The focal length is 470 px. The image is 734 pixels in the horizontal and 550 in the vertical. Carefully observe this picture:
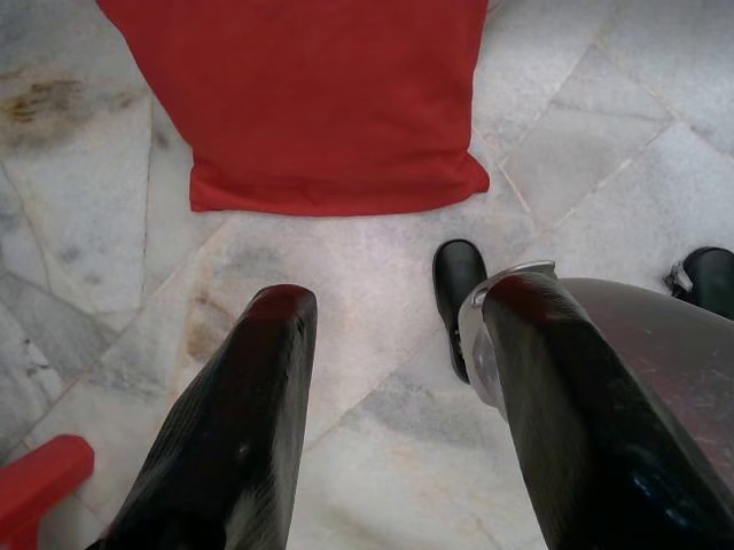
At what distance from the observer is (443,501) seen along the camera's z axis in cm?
66.4

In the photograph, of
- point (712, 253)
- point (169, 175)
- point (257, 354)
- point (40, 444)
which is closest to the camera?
point (257, 354)

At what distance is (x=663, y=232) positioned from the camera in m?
0.588

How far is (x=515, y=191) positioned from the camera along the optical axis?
0.601 meters

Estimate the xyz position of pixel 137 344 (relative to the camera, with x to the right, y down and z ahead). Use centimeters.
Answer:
(-34.3, 10.4, 68.9)

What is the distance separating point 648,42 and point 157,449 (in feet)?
2.296

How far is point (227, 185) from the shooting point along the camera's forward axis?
597mm

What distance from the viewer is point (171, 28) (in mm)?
371

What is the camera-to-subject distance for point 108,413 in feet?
2.332

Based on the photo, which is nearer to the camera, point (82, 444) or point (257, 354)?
point (257, 354)

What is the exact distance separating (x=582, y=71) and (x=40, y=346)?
2.817 feet

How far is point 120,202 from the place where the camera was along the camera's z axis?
0.663 metres

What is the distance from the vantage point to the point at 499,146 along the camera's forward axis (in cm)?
59.6

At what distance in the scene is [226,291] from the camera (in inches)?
26.02

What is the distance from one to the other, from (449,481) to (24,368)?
664mm

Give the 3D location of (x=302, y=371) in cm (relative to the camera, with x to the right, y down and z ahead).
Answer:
(-1.2, 1.8, 8.5)

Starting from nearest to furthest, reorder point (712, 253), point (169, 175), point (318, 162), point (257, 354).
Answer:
point (257, 354) → point (318, 162) → point (712, 253) → point (169, 175)

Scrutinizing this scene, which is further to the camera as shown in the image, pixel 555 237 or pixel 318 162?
pixel 555 237

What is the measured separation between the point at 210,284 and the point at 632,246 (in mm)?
570

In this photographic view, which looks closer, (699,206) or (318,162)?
(318,162)

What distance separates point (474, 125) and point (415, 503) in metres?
0.531

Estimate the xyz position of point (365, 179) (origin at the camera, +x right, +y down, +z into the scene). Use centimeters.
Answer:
(-0.4, -10.6, 52.0)
